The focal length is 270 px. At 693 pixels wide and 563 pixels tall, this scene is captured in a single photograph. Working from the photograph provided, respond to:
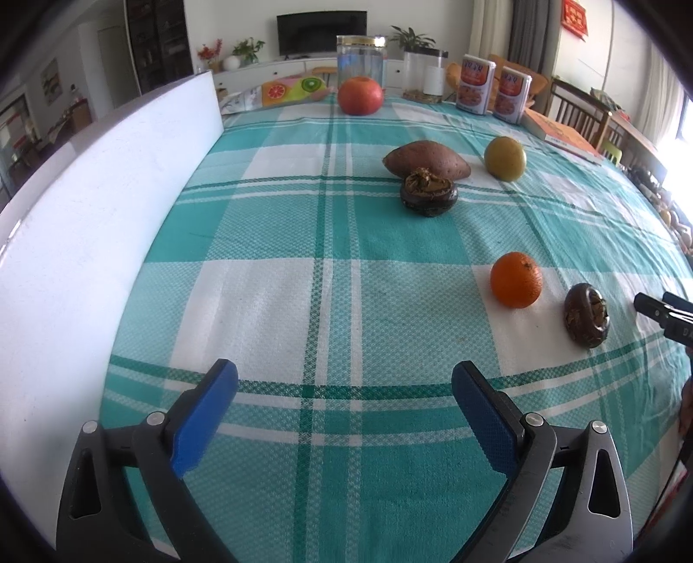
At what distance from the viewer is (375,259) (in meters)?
0.162

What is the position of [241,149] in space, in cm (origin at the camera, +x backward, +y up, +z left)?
(-26.7, 16.1, 11.9)

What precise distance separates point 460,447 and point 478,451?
10 millimetres

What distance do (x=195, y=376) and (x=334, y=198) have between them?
15.8 cm

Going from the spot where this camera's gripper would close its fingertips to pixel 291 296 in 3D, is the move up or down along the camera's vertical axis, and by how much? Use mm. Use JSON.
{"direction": "up", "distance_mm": 30}

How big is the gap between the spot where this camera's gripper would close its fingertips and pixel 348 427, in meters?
0.036

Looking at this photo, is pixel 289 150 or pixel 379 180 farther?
pixel 289 150

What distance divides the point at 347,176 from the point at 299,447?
20.6 cm

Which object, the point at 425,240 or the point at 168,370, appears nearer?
the point at 168,370

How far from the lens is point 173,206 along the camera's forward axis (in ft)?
0.670

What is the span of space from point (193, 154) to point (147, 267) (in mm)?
151

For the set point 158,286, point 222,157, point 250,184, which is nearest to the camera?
point 158,286

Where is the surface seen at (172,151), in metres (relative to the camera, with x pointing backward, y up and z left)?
(-0.190, 0.127, 0.160)

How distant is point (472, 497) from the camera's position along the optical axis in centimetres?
8.1

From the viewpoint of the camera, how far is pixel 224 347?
127 mm

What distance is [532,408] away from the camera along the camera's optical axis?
0.336 feet

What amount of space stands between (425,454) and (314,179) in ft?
0.705

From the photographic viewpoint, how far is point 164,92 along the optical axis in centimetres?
15.4

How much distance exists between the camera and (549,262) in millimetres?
163

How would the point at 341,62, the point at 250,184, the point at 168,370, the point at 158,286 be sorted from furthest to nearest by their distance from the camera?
1. the point at 341,62
2. the point at 250,184
3. the point at 158,286
4. the point at 168,370

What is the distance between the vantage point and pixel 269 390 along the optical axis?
0.115 meters

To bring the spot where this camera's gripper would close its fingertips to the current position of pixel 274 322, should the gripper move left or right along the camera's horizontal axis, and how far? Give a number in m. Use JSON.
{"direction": "left", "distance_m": 0.036}

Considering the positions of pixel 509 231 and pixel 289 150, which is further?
pixel 289 150

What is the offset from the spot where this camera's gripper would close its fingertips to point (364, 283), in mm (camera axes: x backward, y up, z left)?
(-21, 37, -13)

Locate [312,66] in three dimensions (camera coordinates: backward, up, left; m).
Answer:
(-1.913, 2.123, 0.296)

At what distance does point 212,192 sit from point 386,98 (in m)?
0.375

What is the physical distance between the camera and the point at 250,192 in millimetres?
209
